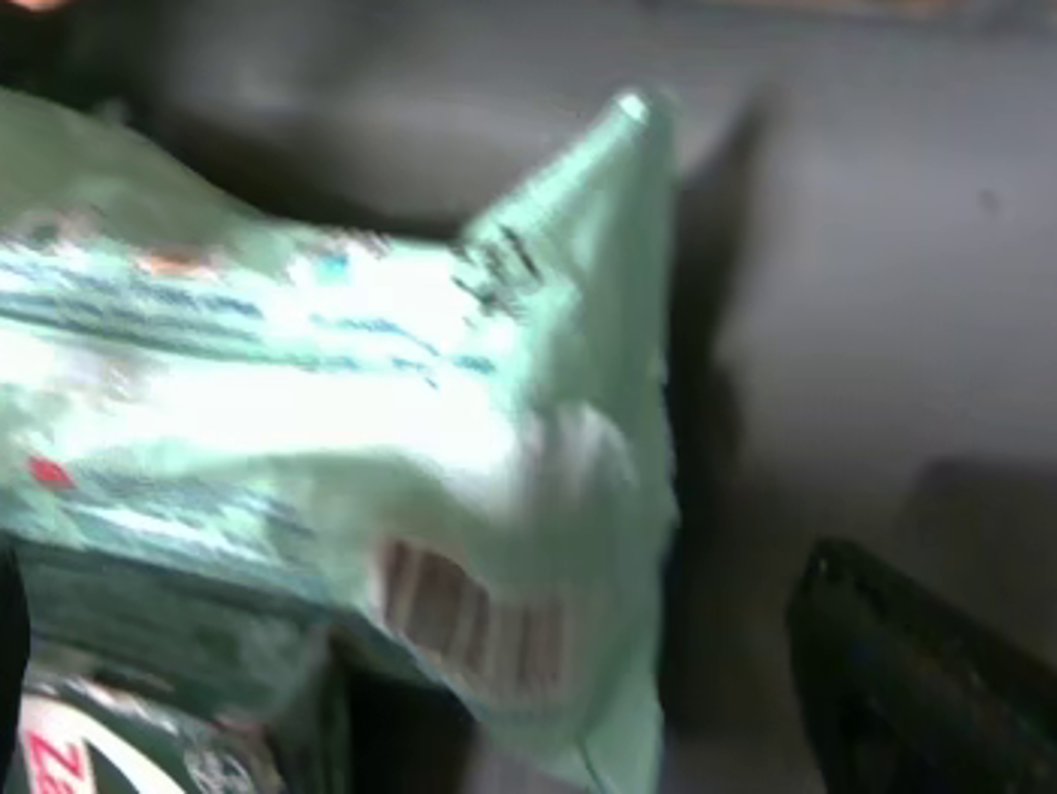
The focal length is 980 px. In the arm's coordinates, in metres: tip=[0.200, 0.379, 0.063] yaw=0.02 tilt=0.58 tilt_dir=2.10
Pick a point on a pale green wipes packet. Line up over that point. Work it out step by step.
Pale green wipes packet: pixel (321, 415)
Going straight down, the gripper lands at: (399, 591)
Error right in the picture ≈ -0.010 m
Error up in the picture ≈ 0.016 m
Picture right, in the arm's axes = (cos(yaw), sin(yaw)) = (cos(0.02), sin(0.02)) = (1.000, 0.020)
Picture up, in the arm's axes = (-sin(yaw), cos(yaw)) = (-0.020, 1.000)
Move = error right × picture right + error up × picture up = -0.010 × (1.000, 0.020) + 0.016 × (-0.020, 1.000) = (-0.010, 0.016) m
Target = tip + move = (0.200, 0.379) + (-0.010, 0.016) = (0.190, 0.395) m
Distance to move = √((-0.010)² + 0.016²) = 0.019 m
Lined up before moving (within 0.02 m)? 0.019 < 0.02, so yes
